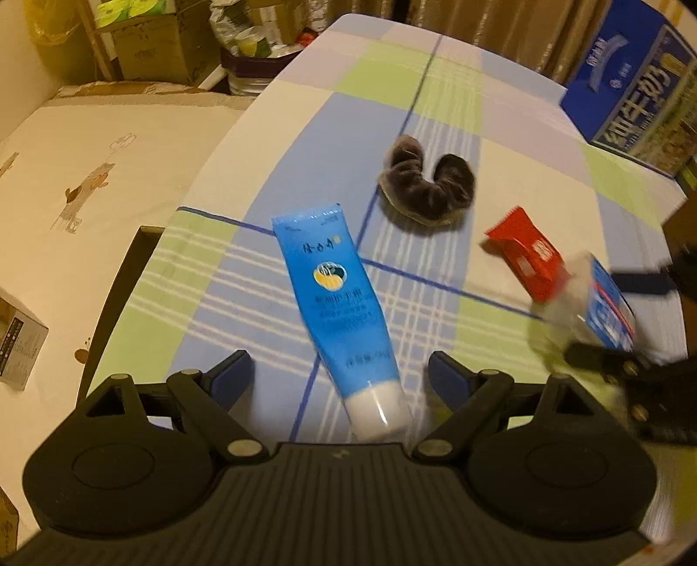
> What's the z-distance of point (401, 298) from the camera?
0.186 meters
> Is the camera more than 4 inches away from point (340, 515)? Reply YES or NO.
NO
